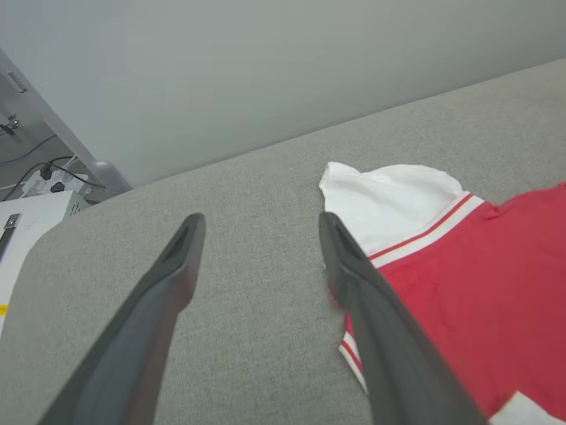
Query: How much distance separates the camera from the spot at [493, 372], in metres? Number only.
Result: 0.221
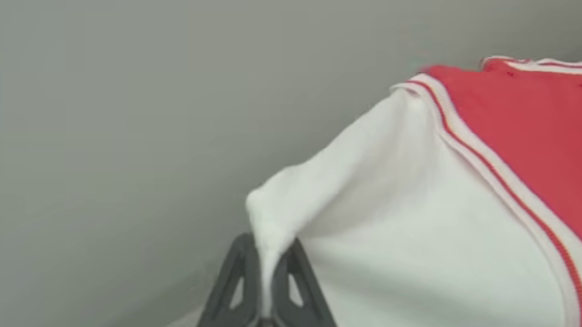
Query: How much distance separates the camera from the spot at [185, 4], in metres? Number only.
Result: 0.435
